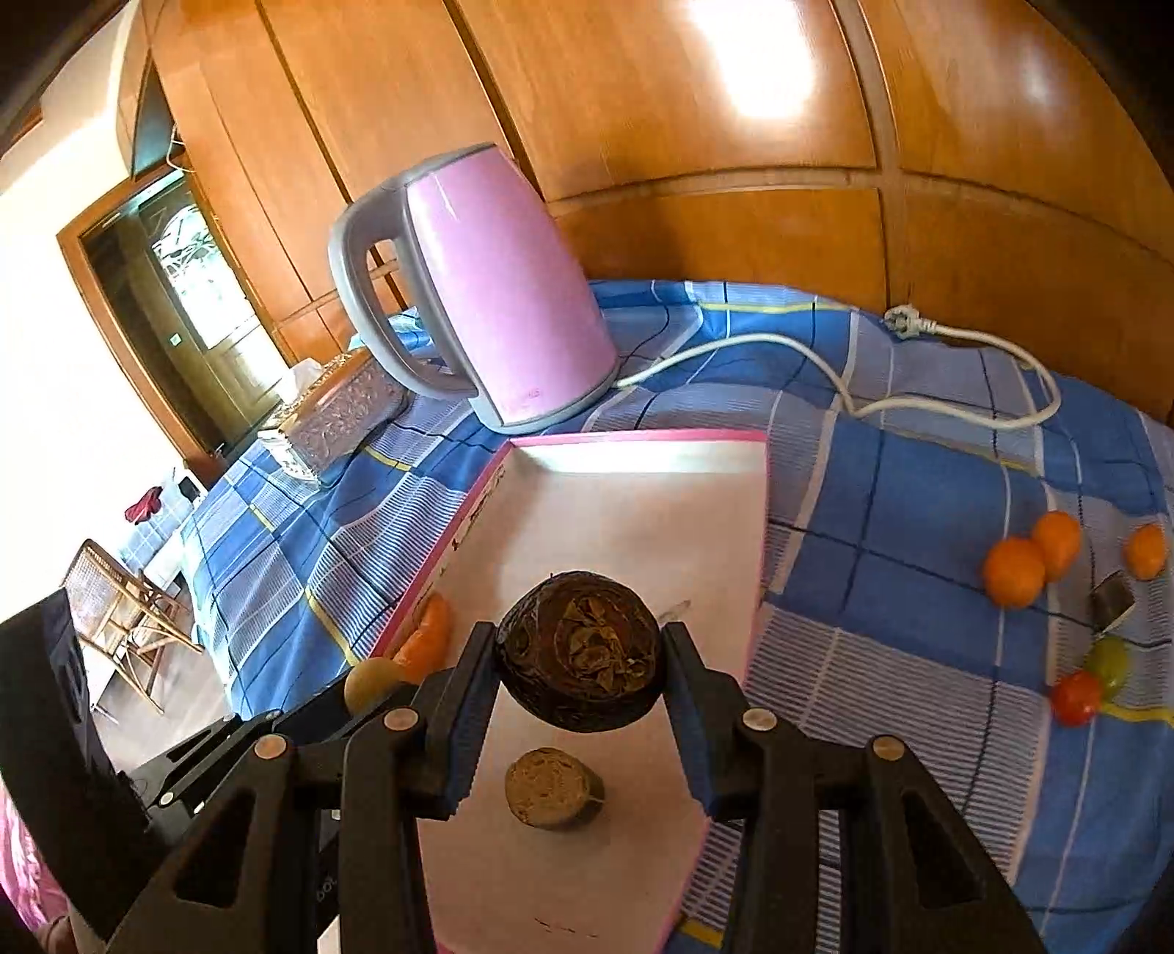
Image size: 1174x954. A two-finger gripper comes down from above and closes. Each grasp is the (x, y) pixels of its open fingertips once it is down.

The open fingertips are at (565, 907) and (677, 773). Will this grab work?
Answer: No

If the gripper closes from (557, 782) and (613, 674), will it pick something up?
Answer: No

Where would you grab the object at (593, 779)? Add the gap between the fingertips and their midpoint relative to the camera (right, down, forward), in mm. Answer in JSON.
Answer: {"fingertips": [[535, 851], [589, 740]], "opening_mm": 56, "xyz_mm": [-6, 120, 164]}

